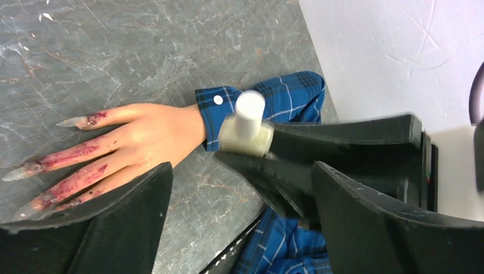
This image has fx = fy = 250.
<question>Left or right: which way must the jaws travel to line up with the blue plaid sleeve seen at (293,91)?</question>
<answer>Right.</answer>
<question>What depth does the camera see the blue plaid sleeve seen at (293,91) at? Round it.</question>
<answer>Approximately 18 inches.</answer>
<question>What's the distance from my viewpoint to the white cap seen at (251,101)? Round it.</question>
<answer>Approximately 5 inches.</answer>
